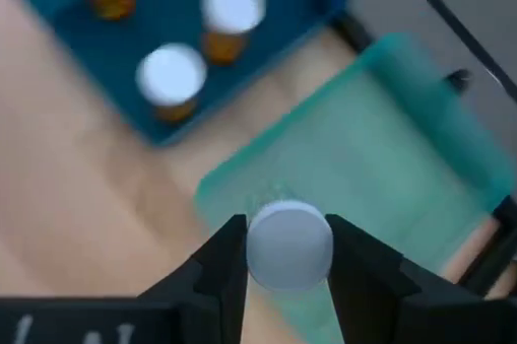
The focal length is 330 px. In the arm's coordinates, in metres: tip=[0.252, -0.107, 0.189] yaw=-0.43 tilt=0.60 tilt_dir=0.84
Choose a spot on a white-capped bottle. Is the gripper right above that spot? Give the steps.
White-capped bottle: pixel (287, 245)
Spot straight below the gripper: (281, 239)
Offset right in the image ~ -0.003 m
Offset up in the image ~ -0.003 m
Image right, in the arm's axes = (cos(yaw), sin(yaw)) = (cos(-0.43), sin(-0.43)) = (0.909, -0.417)
Image up, in the arm's axes = (-sin(yaw), cos(yaw)) = (0.417, 0.909)
Move = offset right * image right + offset up * image up = -0.003 * (0.909, -0.417) + (-0.003) * (0.417, 0.909) = (-0.004, -0.001) m
Target = tip + move = (0.252, -0.107) + (-0.004, -0.001) = (0.248, -0.108) m
Length of the move = sqrt((-0.004)**2 + (-0.001)**2) = 0.004 m
Lined up (within 0.02 m)? 0.004 < 0.02, so yes
